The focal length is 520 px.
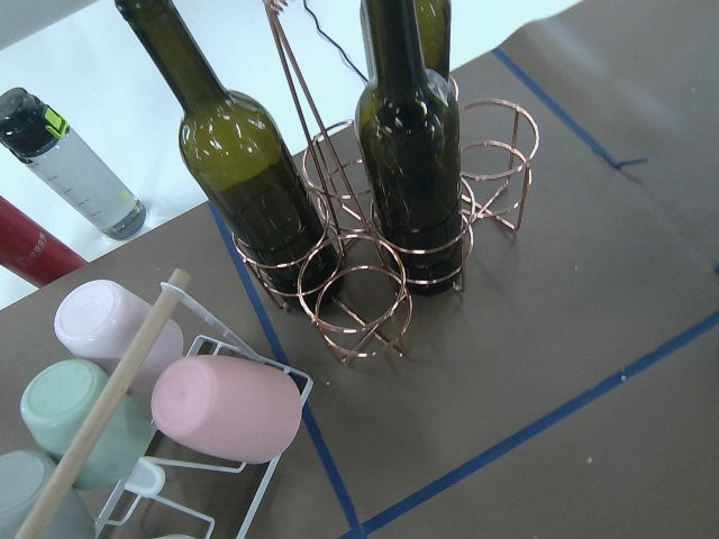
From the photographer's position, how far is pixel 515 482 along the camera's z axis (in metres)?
0.44

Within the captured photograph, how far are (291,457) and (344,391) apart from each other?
0.08 metres

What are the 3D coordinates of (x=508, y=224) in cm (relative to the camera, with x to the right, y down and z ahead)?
(15.5, -5.1, 54.7)

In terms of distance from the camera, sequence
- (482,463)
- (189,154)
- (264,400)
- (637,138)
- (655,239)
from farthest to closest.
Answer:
(637,138), (655,239), (482,463), (264,400), (189,154)

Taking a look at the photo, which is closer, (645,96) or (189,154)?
(189,154)

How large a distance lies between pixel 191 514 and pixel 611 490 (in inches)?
14.16

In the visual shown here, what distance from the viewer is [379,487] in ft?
1.48

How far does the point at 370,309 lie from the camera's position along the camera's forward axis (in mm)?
529

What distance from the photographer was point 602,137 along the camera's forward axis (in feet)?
1.89

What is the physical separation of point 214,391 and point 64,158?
466mm

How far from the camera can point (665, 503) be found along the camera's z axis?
0.41 m

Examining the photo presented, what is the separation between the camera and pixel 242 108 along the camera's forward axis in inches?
13.94

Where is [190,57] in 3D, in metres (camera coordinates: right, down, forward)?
(-0.101, -0.128, 0.310)

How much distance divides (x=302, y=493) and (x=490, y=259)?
0.29 metres

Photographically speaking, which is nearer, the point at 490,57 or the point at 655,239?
the point at 655,239

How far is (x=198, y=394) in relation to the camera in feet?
1.15

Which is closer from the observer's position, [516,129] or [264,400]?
[264,400]

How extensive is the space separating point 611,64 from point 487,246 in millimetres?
290

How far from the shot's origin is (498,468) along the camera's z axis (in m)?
0.44

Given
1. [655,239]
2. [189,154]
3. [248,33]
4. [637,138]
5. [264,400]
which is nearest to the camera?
[189,154]

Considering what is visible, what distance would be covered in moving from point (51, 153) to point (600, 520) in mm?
708

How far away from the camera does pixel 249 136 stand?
14.07 inches

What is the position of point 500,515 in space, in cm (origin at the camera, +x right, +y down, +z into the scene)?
(11.5, 19.9, 42.7)
